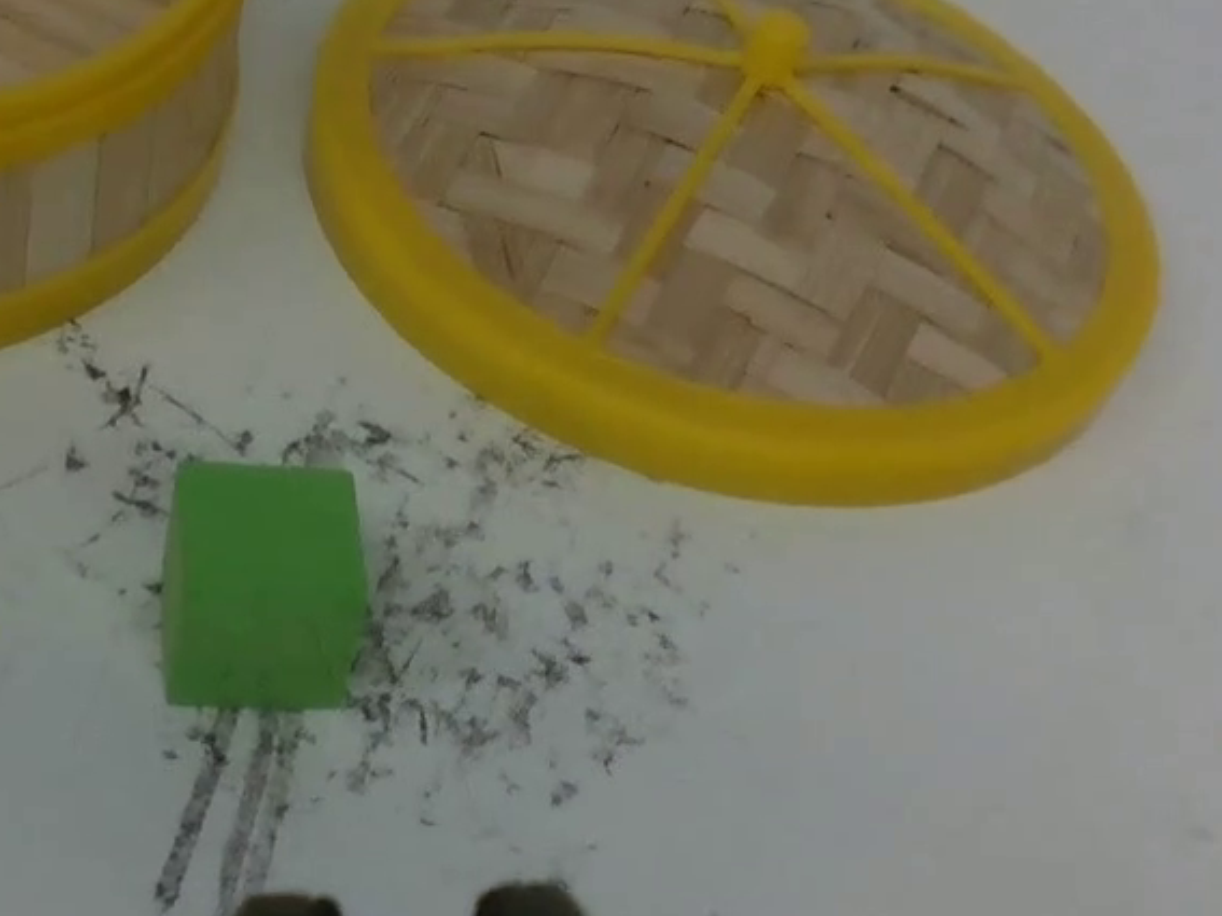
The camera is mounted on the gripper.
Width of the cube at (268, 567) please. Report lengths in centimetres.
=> 3.8 cm
